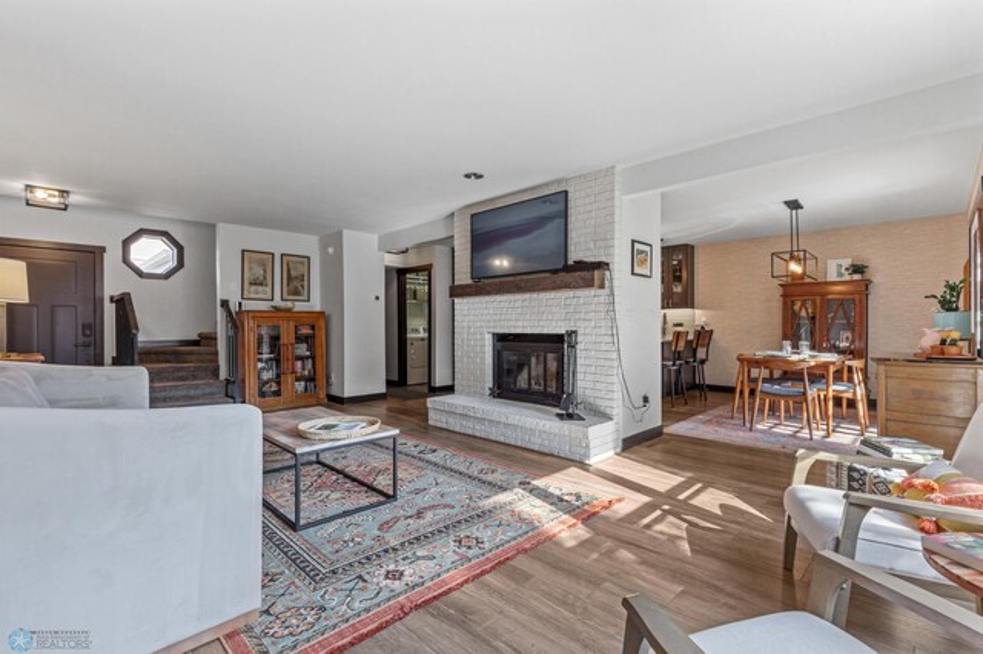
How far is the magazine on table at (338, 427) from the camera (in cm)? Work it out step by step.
Edge pixels: (314, 428), (367, 424)
Real size: about 32.3 cm
Size in pixels = sqrt((367 - 314)^2 + (428 - 424)^2) = 53 px
Focal length: about 470 px
Distance = focal length * real size / size in pixels = 470 * 32.3 / 53 = 286.4 cm
